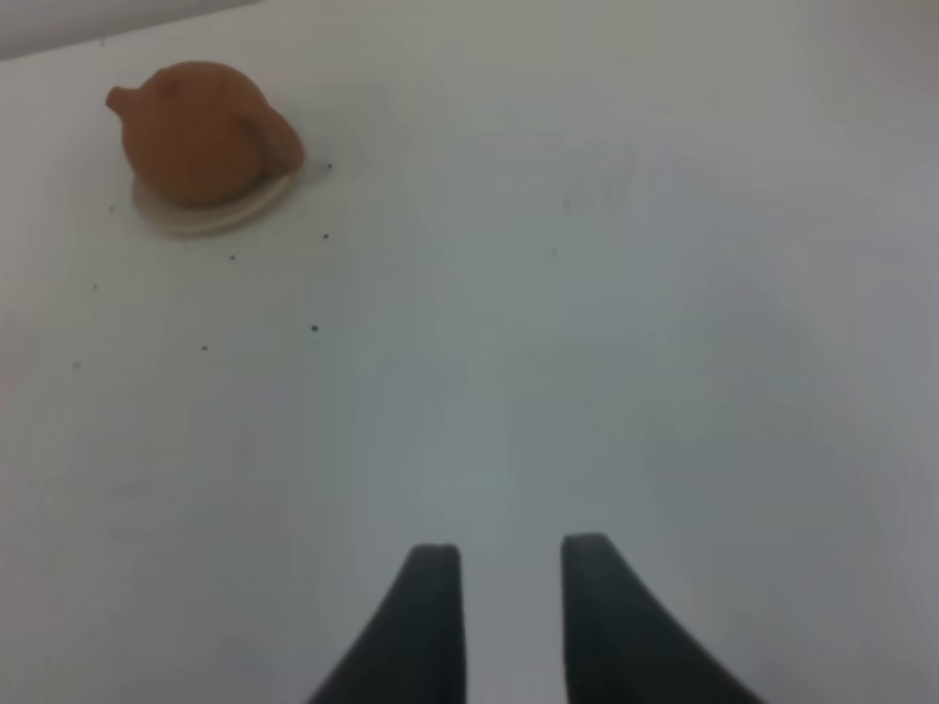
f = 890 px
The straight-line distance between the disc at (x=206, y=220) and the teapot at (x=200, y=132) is 2 inches.
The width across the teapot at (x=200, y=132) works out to 3 inches.
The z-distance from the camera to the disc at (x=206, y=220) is 21 inches.
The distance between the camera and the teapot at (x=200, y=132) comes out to 20 inches.
